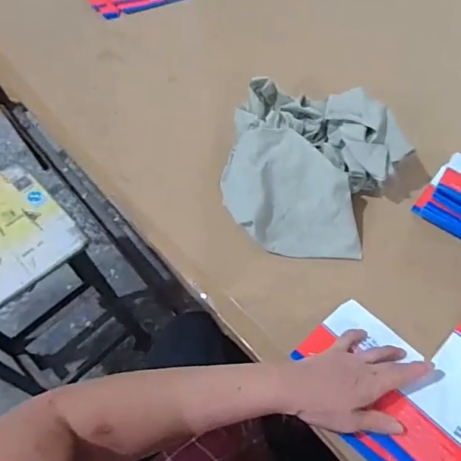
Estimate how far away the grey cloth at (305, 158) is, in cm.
61.0
